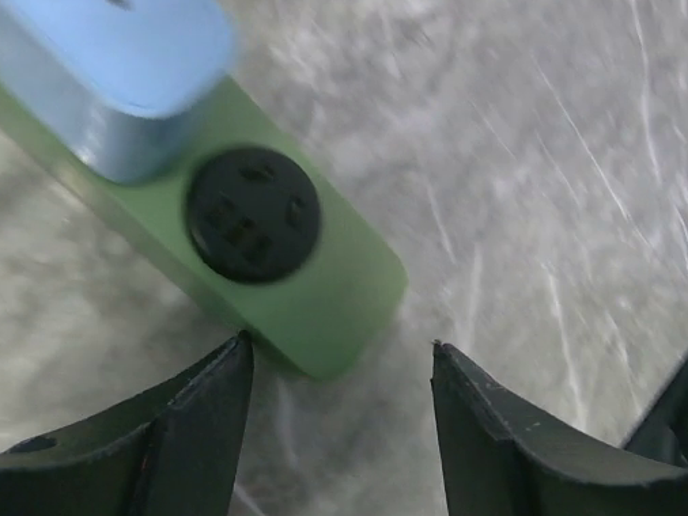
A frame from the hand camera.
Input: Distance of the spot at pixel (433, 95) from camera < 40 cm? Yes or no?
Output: Yes
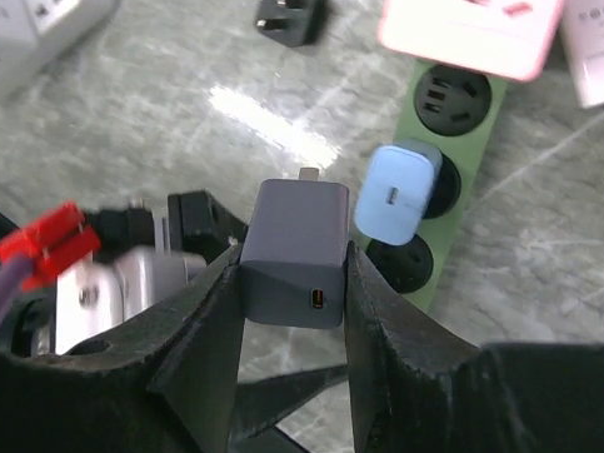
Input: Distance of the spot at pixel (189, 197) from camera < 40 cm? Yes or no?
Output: Yes
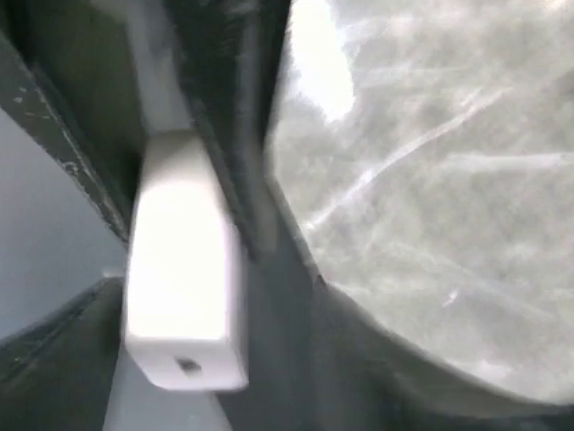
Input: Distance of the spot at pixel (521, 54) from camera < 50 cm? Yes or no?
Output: Yes
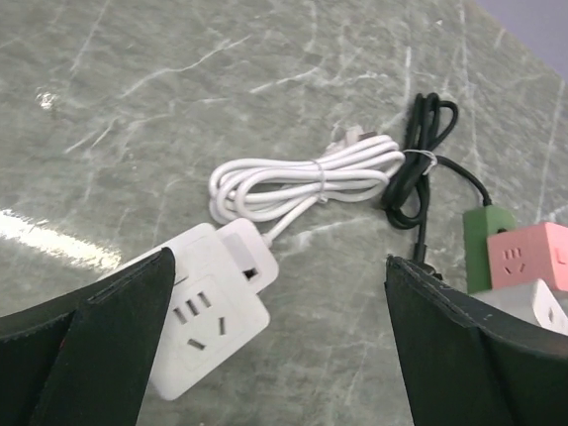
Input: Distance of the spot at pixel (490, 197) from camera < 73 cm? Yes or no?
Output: Yes
